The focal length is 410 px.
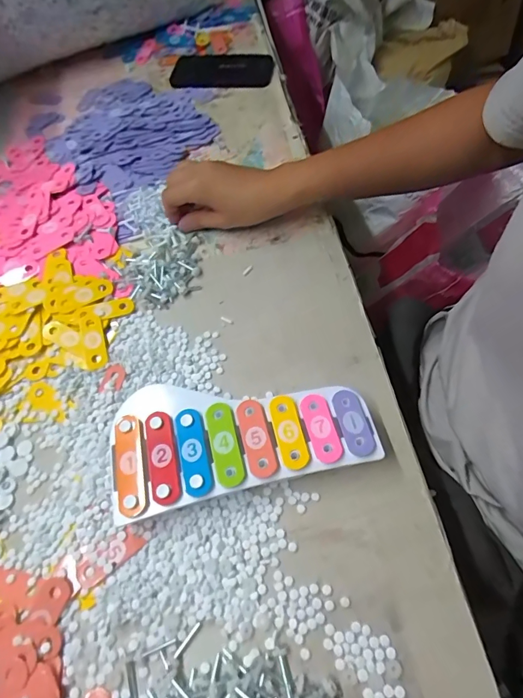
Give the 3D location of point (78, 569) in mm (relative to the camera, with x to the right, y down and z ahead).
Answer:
(-152, 183, 342)

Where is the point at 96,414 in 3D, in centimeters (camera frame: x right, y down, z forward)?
(-16.3, 6.4, 40.7)

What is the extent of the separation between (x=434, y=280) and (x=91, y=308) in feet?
1.59

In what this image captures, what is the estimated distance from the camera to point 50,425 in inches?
16.19

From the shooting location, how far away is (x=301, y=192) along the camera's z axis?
1.490ft

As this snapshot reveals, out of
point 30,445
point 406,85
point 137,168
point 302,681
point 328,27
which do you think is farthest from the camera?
point 328,27

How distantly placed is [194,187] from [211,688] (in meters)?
0.46

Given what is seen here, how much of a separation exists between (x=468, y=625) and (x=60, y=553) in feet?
1.09

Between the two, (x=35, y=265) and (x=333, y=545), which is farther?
(x=35, y=265)

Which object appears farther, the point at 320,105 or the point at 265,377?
the point at 320,105

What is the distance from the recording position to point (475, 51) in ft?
4.08

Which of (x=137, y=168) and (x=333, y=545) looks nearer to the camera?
(x=333, y=545)

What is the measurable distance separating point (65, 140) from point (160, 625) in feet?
2.18

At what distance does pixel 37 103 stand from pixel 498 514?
90.8 cm

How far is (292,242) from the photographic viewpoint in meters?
0.49

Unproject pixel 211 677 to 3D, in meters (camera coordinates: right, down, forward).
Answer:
(-0.037, 0.244, 0.306)

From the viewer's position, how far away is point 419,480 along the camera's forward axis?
0.36 m

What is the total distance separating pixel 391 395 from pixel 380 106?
2.459ft

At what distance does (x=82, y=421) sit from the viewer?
407 mm

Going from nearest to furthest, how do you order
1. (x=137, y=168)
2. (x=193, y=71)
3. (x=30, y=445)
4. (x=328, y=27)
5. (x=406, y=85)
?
(x=30, y=445)
(x=137, y=168)
(x=193, y=71)
(x=406, y=85)
(x=328, y=27)

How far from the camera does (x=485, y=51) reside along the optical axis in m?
1.25

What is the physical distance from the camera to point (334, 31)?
1.01 m

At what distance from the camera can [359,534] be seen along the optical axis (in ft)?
1.13
